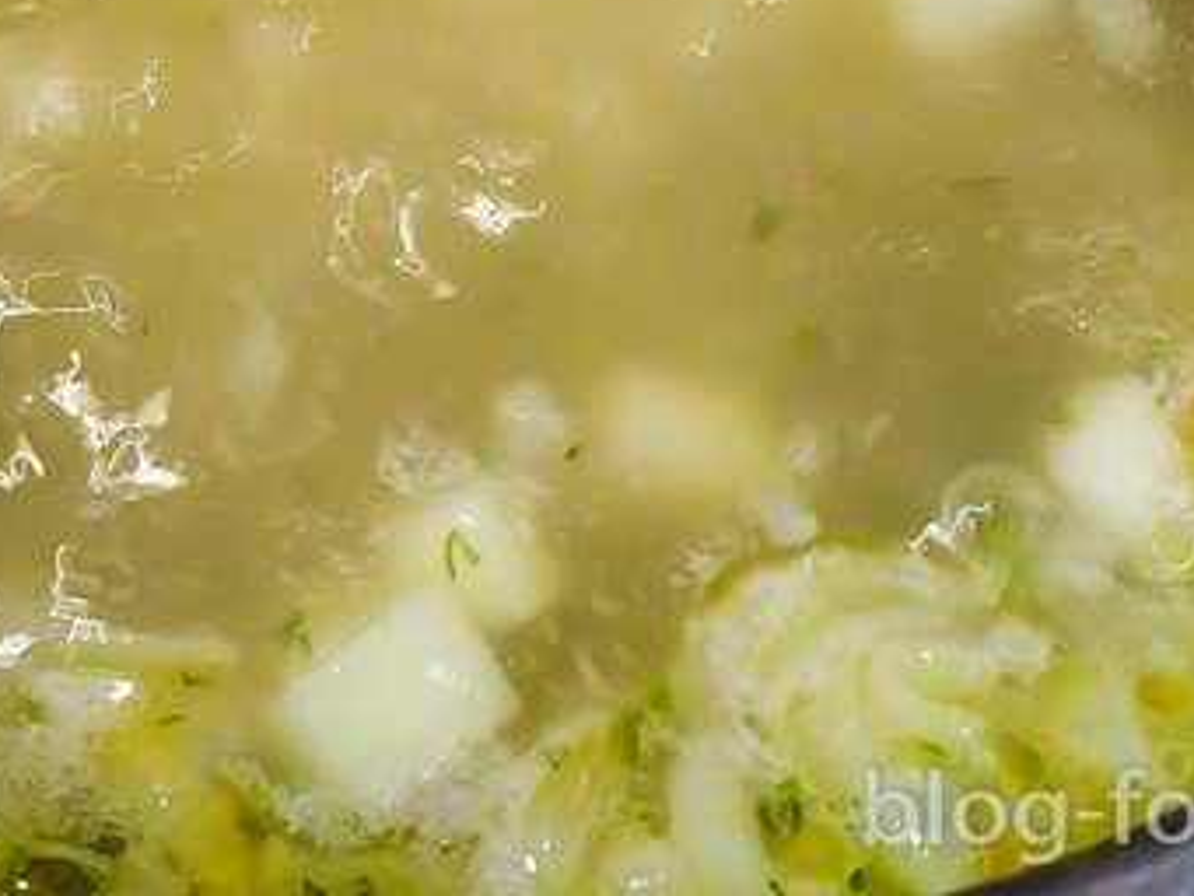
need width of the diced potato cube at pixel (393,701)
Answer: 0.015 metres.
